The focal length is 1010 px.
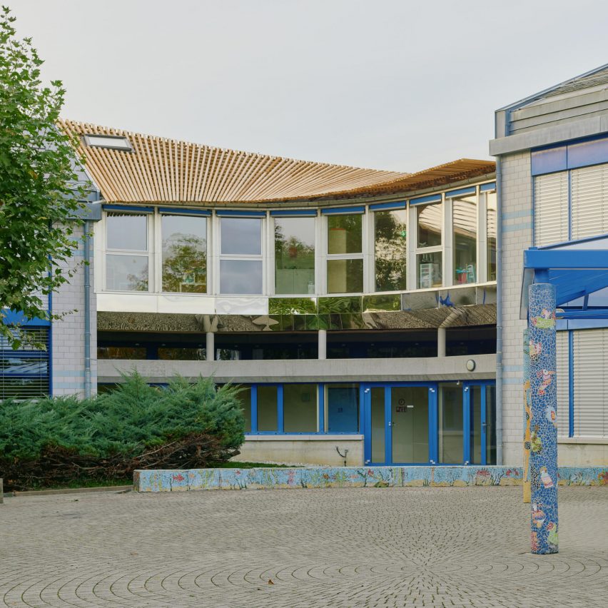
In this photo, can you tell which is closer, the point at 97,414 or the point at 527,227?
the point at 97,414

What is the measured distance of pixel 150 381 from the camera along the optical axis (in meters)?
29.2

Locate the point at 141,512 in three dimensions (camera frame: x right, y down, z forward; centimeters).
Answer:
(-234, 300, 1448)

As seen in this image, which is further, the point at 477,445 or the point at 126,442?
the point at 477,445

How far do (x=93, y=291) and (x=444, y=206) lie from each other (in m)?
9.80

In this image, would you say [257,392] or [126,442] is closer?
[126,442]

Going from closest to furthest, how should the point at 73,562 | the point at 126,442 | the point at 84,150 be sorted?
the point at 73,562
the point at 126,442
the point at 84,150

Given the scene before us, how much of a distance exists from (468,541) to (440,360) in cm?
1600

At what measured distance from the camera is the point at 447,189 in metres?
27.6

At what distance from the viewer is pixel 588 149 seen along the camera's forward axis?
2253cm

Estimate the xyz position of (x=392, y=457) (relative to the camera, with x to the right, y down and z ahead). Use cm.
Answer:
(243, 422, 2773)

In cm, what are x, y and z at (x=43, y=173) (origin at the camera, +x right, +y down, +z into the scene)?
(-449, -224, 1731)

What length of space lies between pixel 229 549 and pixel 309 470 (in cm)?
804

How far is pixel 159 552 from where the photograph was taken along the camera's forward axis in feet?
34.7

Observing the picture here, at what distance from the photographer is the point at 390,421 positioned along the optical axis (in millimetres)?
27922

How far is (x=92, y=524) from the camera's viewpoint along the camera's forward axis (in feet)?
42.8

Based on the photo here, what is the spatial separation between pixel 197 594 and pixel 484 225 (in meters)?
19.8

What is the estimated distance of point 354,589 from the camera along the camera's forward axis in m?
8.31

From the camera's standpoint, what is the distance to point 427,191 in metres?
28.3

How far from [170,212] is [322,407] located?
7.32 meters

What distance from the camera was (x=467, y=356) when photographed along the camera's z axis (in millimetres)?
26250

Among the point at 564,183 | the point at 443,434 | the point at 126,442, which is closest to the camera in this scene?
the point at 126,442

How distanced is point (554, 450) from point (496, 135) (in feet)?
50.5
